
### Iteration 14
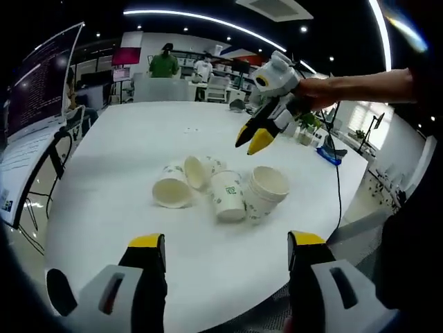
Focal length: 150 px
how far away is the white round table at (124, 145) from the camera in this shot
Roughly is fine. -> 0.41 m
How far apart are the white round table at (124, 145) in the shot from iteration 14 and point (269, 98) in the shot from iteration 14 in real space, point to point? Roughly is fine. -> 0.46 m
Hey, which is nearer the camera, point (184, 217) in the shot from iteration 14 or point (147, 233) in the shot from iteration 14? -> Point (147, 233) in the shot from iteration 14

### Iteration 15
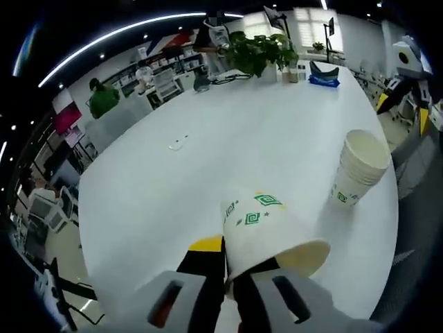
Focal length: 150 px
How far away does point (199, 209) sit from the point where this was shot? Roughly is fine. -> 0.25 m
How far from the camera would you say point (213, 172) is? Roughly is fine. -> 0.31 m
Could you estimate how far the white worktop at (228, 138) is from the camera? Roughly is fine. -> 0.38 m
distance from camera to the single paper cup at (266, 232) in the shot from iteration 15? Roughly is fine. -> 0.07 m
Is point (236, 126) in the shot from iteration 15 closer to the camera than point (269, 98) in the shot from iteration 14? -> No
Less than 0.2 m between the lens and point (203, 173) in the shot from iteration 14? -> No
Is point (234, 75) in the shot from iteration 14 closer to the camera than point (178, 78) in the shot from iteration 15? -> No
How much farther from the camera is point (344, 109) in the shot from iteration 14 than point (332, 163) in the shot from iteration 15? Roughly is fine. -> 3.29 m
